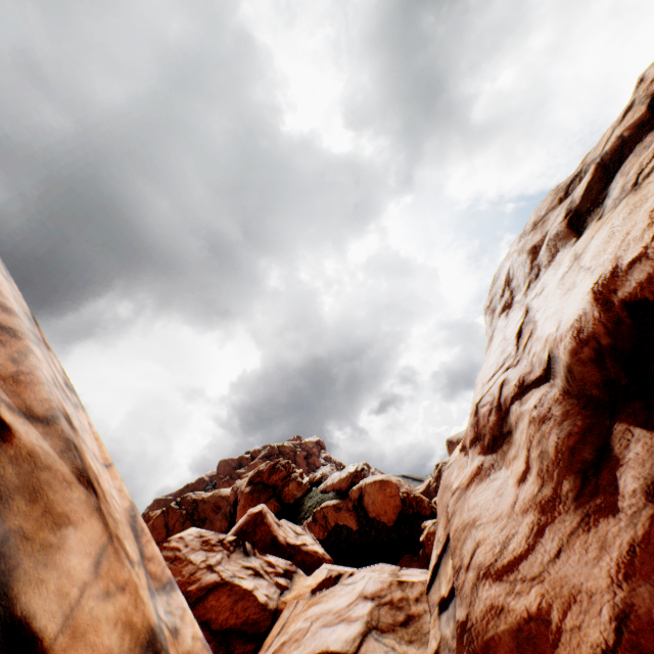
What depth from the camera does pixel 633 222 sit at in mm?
5289

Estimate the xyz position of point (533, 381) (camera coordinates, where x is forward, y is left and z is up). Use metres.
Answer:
(6.87, -4.35, -1.15)

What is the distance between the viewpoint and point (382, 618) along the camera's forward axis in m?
8.79

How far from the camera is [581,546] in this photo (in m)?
4.21

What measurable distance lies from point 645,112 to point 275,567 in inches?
878

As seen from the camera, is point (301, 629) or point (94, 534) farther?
point (301, 629)

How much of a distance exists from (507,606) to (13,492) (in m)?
6.07

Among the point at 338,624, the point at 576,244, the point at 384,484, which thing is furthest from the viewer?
the point at 384,484

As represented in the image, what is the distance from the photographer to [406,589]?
9891 mm

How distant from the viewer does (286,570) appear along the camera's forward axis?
1677 cm

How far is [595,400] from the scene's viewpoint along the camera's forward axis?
17.1 ft

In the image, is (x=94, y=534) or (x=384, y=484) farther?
(x=384, y=484)

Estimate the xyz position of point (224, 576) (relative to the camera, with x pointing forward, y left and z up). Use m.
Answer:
(14.47, 4.54, -11.06)

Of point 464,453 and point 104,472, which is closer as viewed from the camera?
point 104,472

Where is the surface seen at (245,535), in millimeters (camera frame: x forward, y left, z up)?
(19359, 4810, -12372)

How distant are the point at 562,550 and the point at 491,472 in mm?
3220

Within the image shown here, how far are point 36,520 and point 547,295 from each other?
402 inches

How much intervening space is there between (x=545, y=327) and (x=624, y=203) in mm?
2845

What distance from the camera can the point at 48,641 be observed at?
269 cm

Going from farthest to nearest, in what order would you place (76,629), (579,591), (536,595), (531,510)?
1. (531,510)
2. (536,595)
3. (579,591)
4. (76,629)

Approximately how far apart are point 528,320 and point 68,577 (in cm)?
1009

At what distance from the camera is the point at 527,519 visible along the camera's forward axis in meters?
5.23

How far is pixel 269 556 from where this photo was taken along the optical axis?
17422 mm
